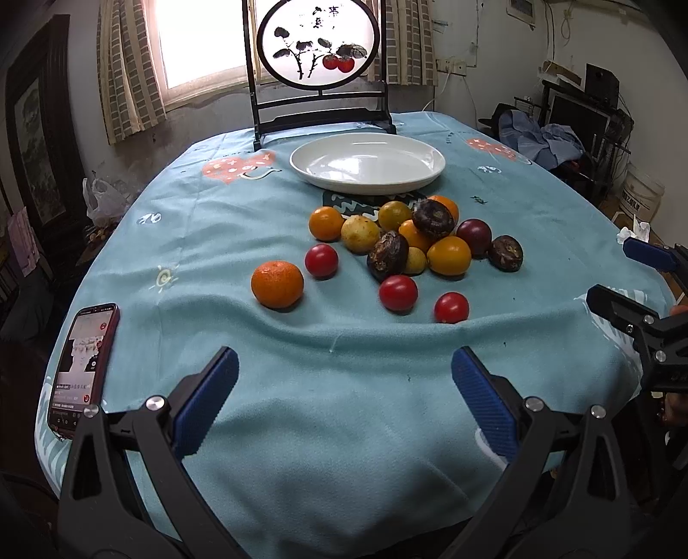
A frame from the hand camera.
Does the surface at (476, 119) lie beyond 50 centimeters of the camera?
Yes.
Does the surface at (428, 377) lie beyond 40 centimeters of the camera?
No.
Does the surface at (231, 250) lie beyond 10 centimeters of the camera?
Yes.
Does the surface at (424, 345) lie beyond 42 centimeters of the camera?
No.
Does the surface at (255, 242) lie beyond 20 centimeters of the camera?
Yes.
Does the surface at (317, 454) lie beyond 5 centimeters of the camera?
Yes.
